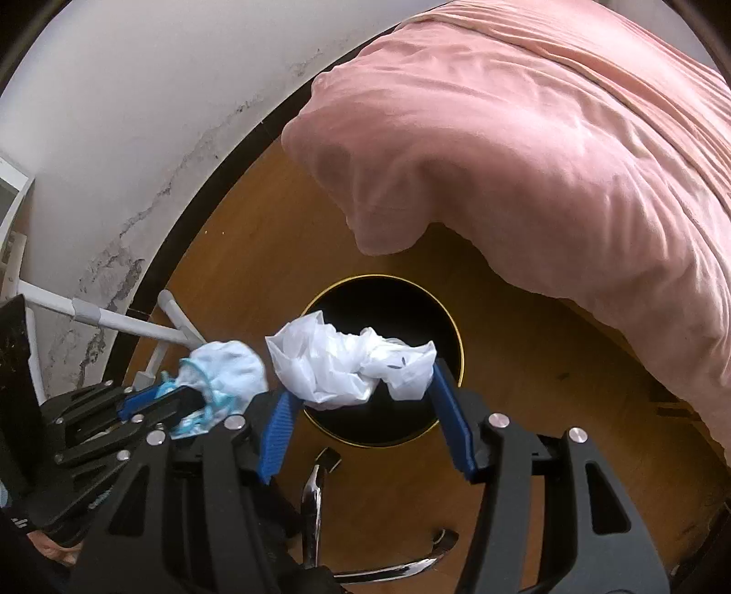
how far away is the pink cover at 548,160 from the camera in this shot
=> 17.9 centimeters
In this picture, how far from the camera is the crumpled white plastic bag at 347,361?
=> 9.7 centimeters
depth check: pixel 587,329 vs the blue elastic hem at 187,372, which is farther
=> Pixel 587,329
